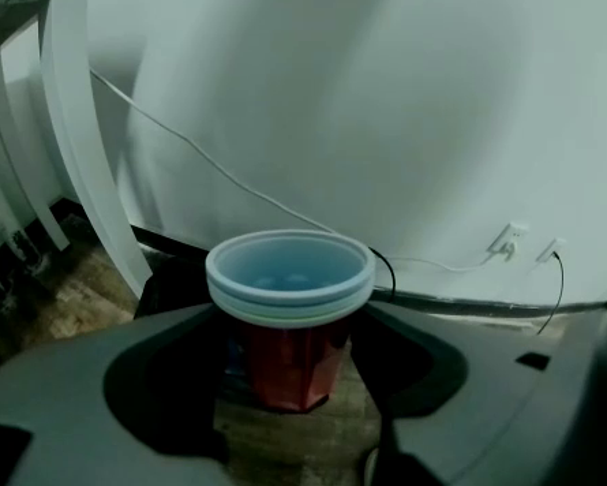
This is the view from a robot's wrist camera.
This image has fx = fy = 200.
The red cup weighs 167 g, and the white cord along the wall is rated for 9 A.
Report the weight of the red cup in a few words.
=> 167 g
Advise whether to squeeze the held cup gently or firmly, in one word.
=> Gently
Does the plain wall at pixel (x=401, y=59) appear closer to the camera than the red paper cup at pixel (x=288, y=311) in this picture? Yes or no?
=> no
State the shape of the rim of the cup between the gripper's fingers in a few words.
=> Round, seen as an oval
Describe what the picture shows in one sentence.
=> A gripper with dark pads holds a stack of cups, red on the outside and pale inside, in front of a plain wall with cords plugged into outlets above a wood-look floor.
